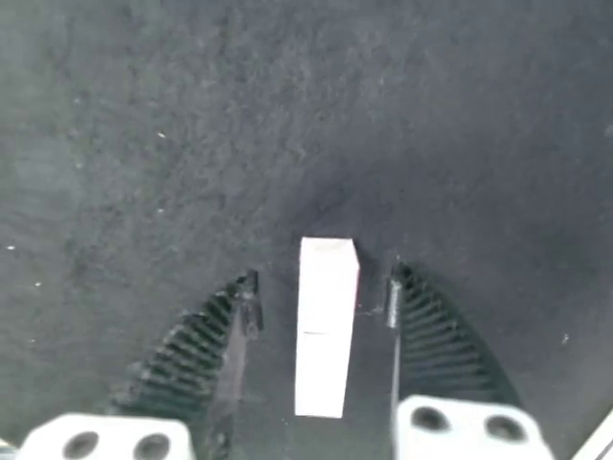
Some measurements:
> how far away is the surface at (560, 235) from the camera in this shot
12.9 centimetres.
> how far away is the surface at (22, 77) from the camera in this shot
11.1 centimetres.
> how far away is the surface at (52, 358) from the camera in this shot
15.4 centimetres.
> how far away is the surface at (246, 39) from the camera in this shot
10.7 centimetres.
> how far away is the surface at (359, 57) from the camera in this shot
10.8 centimetres.
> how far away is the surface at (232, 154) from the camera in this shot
12.0 centimetres.
